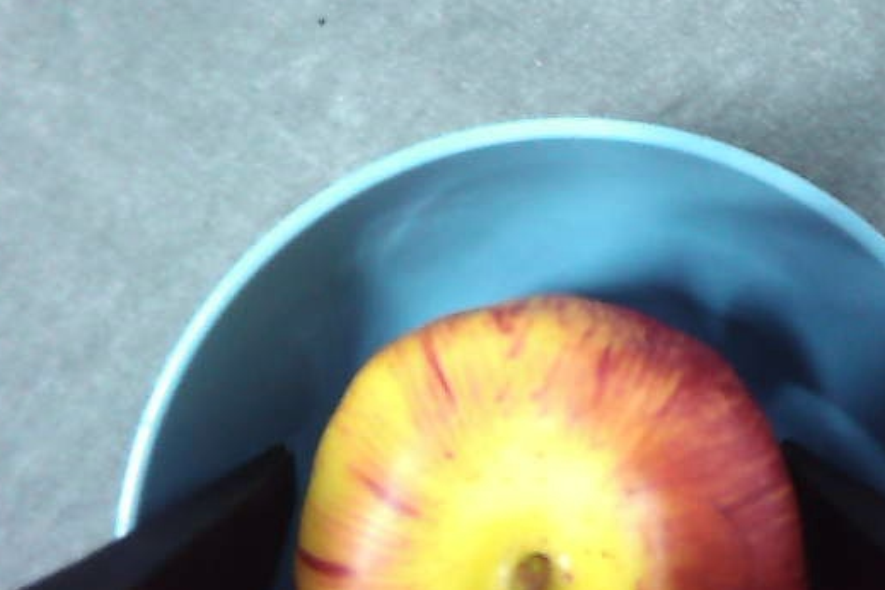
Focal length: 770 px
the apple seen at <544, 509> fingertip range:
3 cm
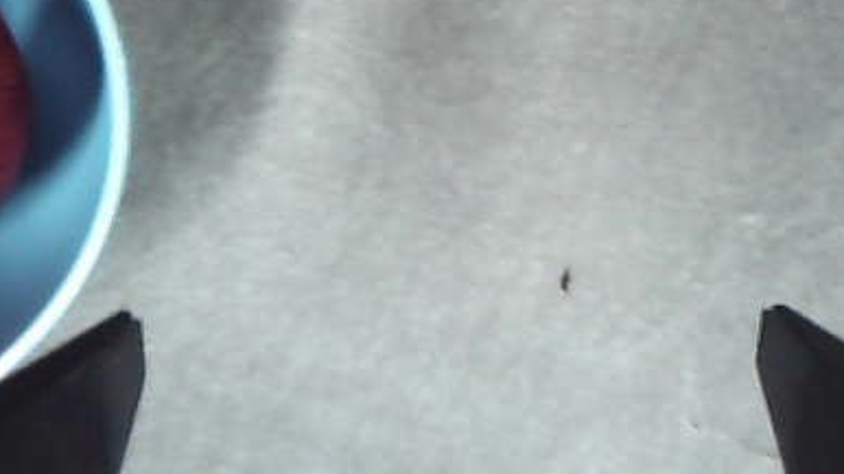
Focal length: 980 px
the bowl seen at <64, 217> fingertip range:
12 cm
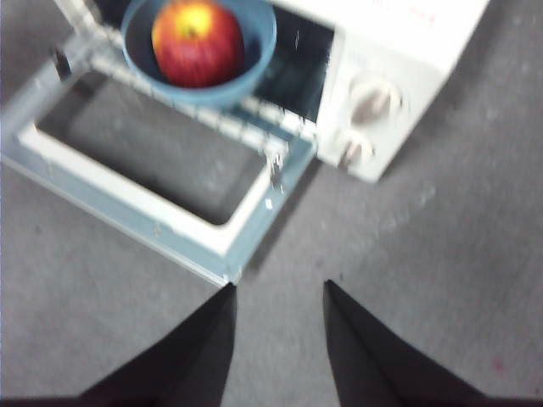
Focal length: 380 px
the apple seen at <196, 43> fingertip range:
24 cm
